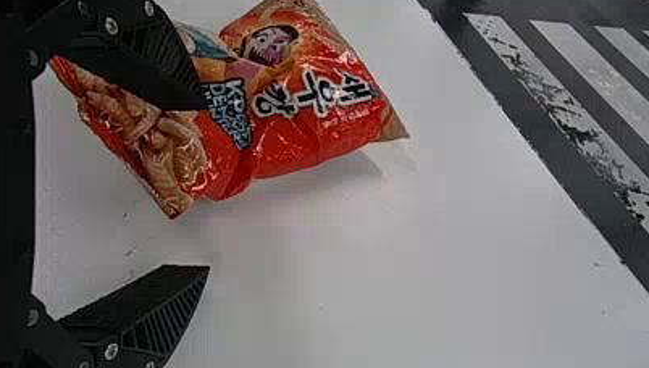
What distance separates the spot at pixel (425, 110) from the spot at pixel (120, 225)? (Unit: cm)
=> ~28.5 centimetres
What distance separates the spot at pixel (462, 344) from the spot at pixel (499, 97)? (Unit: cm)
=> ~199.9 centimetres
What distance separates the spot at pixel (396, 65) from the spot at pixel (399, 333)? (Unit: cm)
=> ~28.0 centimetres
